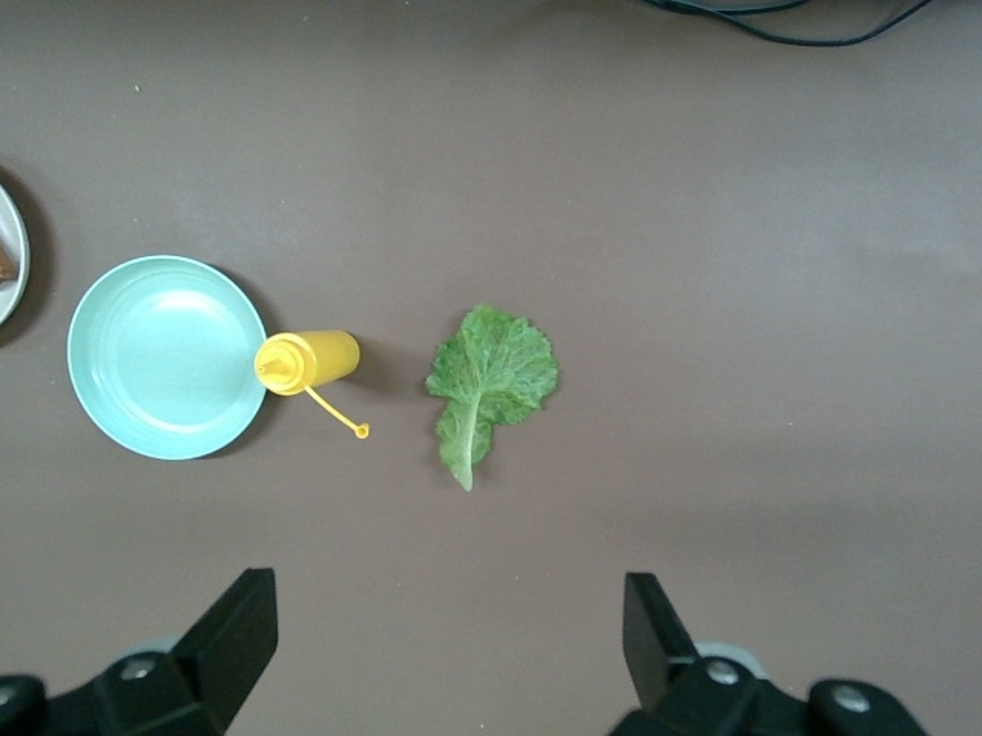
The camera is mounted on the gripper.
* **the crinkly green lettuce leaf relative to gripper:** Right: 0.01 metres, up: 0.00 metres and forward: 0.41 metres.
